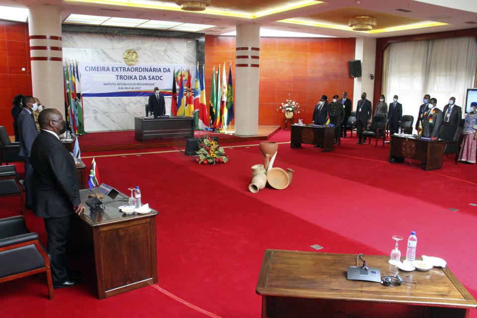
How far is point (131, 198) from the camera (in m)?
3.736
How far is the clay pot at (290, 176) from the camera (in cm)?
719.9
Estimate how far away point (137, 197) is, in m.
3.723
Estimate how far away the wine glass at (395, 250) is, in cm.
278.5
